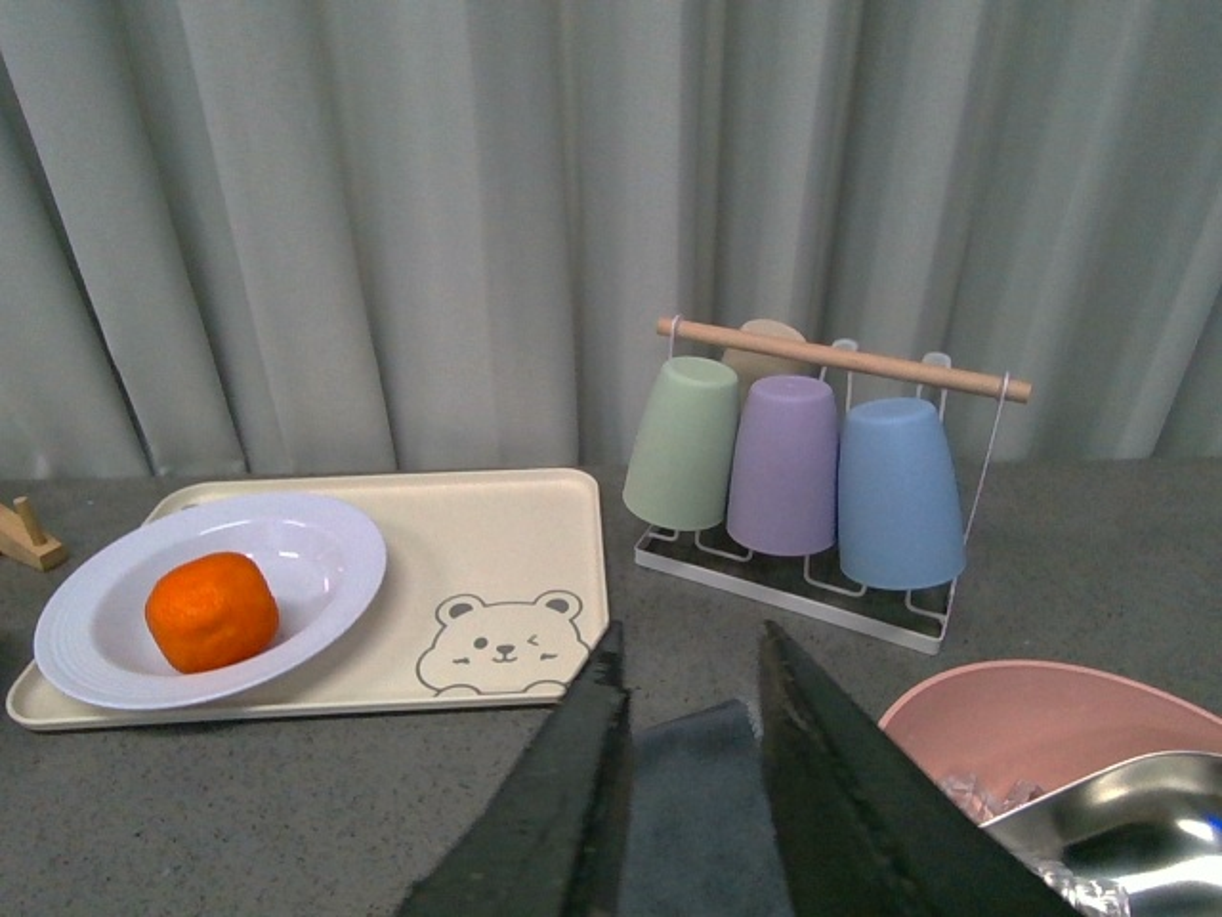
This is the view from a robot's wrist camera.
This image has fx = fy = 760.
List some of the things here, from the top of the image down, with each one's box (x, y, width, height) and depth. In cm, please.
cup drying rack: [634, 315, 397, 340]; 55.1 cm
green cup: [622, 355, 117, 176]; 51.3 cm
purple cup: [727, 374, 111, 182]; 48.3 cm
blue cup: [838, 397, 128, 193]; 45.7 cm
beige bear tray: [8, 470, 601, 262]; 56.4 cm
white plate: [34, 493, 352, 218]; 58.2 cm
wooden block: [0, 499, 67, 72]; 60.0 cm
pink bowl: [880, 661, 342, 138]; 36.7 cm
dark gray cloth: [621, 701, 171, 216]; 38.1 cm
shiny silver bowl: [981, 751, 241, 166]; 31.5 cm

